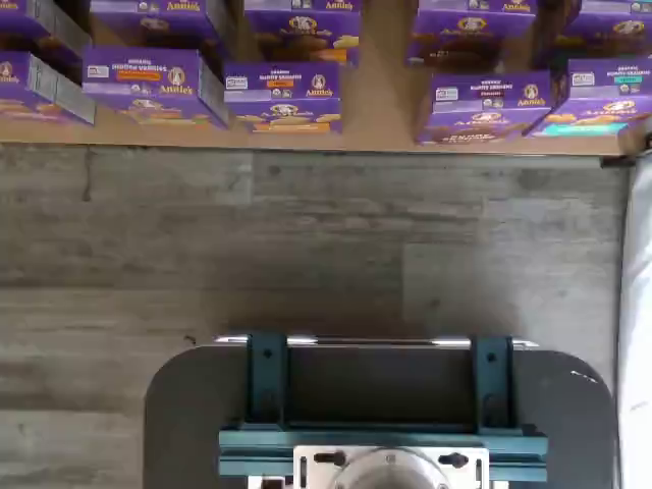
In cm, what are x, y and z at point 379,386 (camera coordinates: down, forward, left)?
(14.2, 66.6, -4.9)

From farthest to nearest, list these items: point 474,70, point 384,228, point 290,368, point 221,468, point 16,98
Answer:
point 384,228 > point 474,70 > point 16,98 > point 290,368 > point 221,468

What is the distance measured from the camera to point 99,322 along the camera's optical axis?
101.7cm

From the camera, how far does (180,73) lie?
726mm

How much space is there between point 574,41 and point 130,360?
2.649 feet

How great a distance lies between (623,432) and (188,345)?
706mm

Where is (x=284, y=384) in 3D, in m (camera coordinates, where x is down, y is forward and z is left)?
(0.136, 0.648, 0.053)

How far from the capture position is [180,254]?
101.0cm

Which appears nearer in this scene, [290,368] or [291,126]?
[290,368]

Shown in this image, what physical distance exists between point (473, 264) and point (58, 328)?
2.255 feet

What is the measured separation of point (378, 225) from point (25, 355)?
619mm

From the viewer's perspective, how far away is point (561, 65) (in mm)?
747

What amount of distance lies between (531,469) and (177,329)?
611 millimetres

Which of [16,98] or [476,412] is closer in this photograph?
[476,412]

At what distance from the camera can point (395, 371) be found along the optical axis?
0.666 metres

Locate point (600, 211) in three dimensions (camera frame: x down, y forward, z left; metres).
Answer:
(-0.070, 0.981, -0.422)

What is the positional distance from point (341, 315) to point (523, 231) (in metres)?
0.321

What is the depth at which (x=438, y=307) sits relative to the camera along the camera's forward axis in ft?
3.260

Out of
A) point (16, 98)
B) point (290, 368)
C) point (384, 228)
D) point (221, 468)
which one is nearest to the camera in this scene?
point (221, 468)

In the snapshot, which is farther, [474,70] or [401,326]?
[401,326]

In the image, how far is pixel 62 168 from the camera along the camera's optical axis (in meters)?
1.015

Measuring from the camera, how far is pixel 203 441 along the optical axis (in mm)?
664

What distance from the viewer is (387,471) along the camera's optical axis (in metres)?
0.566
